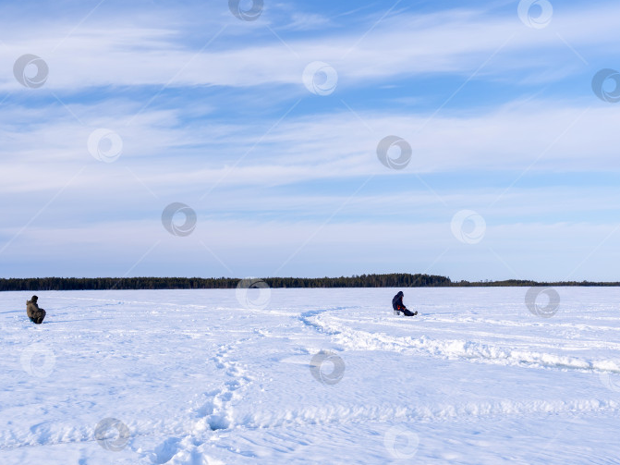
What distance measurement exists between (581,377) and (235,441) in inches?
252

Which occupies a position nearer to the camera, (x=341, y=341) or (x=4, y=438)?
(x=4, y=438)

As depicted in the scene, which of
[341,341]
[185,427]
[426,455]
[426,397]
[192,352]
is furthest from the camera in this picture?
[341,341]

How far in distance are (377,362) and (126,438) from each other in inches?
226

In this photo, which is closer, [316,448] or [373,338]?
[316,448]

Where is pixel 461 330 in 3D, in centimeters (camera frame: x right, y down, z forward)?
(441, 286, 1670)

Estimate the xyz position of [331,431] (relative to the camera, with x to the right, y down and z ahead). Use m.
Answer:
(0.23, 2.20, 6.33)

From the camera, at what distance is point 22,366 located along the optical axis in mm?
10008

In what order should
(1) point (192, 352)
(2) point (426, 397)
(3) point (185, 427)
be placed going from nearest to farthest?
(3) point (185, 427) < (2) point (426, 397) < (1) point (192, 352)

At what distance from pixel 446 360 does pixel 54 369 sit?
24.0 ft

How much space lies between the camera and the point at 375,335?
15610mm

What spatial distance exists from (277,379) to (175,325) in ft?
33.9

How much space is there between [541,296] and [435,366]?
3957 cm

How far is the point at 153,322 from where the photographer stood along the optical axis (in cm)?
2005

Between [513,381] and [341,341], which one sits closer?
[513,381]

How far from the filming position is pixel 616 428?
21.2ft

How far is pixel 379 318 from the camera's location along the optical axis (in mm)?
21808

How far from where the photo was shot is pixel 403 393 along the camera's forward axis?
8102mm

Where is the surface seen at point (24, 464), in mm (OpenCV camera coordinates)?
(-2611, 2122, 5207)

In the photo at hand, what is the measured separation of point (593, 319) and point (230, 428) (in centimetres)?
1858

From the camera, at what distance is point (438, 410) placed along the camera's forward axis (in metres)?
7.29

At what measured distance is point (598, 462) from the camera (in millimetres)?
5219

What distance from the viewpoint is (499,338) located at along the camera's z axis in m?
14.6
